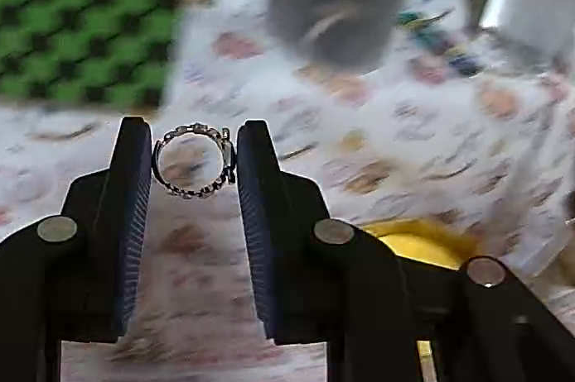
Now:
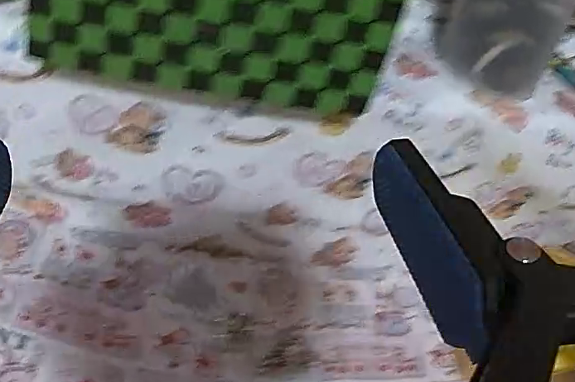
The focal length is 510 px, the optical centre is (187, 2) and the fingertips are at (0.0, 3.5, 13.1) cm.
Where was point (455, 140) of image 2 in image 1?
[287, 121]
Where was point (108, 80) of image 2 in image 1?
out of view
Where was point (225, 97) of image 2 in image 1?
[18, 98]
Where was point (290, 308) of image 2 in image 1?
[139, 299]
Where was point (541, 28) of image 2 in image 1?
out of view
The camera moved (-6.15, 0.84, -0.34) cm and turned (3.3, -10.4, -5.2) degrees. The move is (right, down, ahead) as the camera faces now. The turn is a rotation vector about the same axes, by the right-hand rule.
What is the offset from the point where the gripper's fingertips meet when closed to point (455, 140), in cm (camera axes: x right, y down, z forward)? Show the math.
In image 1: (287, 121)
Lens distortion: too large to triangulate
Depth by eye ≈ 26.9 cm
Right of the camera ≈ 16.2 cm
Down from the camera ≈ 8.4 cm
From the fingertips = (right, down, depth) - fingertips = (16.2, 8.4, 26.9) - (0.0, 3.5, 13.1) = (16.2, 4.9, 13.8) cm
Between the fingers? no
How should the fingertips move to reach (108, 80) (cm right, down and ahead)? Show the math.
In image 1: out of view, so can't triangulate
Depth by eye ≈ 26.6 cm
Right of the camera ≈ -4.2 cm
Down from the camera ≈ 4.2 cm
From the fingertips = (right, down, depth) - fingertips = (-4.2, 4.2, 26.6) - (0.0, 3.5, 13.1) = (-4.2, 0.7, 13.5) cm
Between the fingers? no
